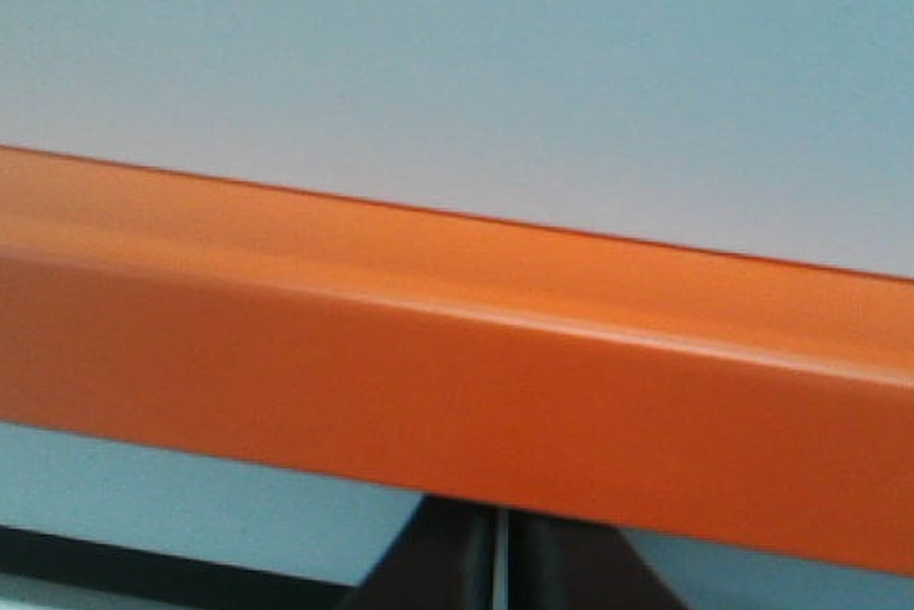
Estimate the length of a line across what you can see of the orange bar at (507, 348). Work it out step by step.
Real size ≈ 3.0 cm
Endpoints: (482, 500), (527, 230)
Size in pixels = √((527 - 482)² + (500 - 230)²) = 274 px
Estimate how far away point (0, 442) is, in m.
0.14
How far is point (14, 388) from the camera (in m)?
0.10
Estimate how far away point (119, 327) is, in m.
0.10
